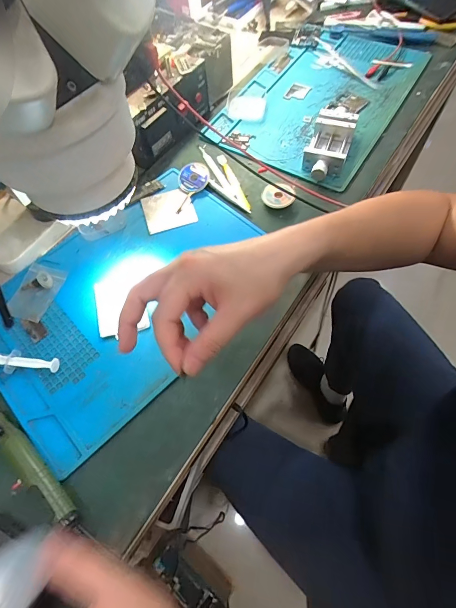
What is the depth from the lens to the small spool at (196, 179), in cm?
49.1
